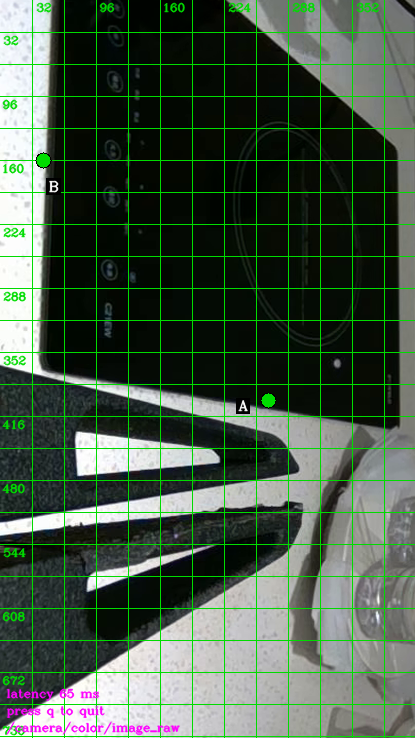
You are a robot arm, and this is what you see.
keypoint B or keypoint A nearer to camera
keypoint B
